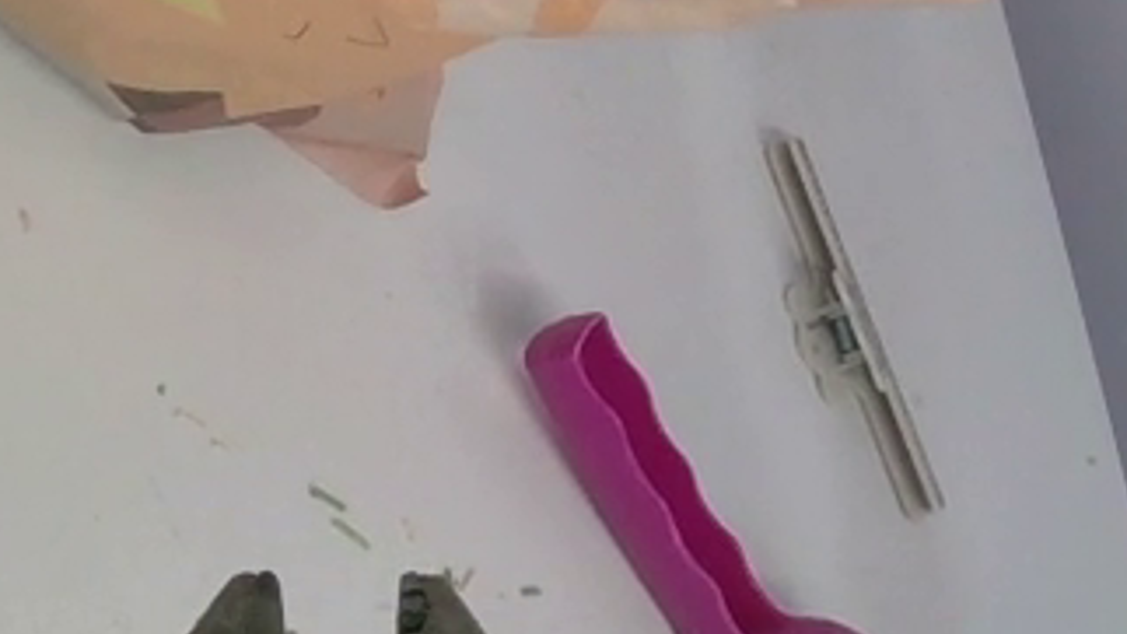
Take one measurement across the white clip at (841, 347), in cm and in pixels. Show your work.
Actual size ~ 14.2 cm
Opposite edges: (767, 155), (906, 514)
Size in the image = sqrt((906 - 767)**2 + (514 - 155)**2) = 385 px
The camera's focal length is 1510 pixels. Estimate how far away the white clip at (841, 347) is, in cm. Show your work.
Depth = focal length * actual size / size in the image = 1510 * 14.2 / 385 = 55.7 cm
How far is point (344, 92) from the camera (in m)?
0.34
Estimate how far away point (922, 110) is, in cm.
65.0
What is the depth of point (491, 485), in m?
0.42
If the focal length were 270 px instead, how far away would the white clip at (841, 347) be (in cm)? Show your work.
Depth = focal length * actual size / size in the image = 270 * 14.2 / 385 = 10.0 cm
